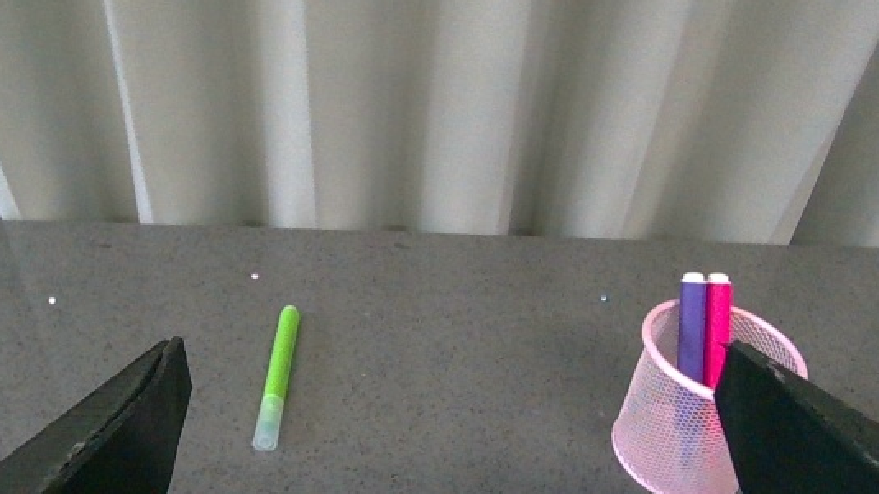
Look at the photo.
fingertip offset to the lime green marker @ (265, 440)	left 9 centimetres, down 26 centimetres, forward 22 centimetres
lateral correction for the purple pen	right
the purple pen along-axis offset from the jaw tips	24 centimetres
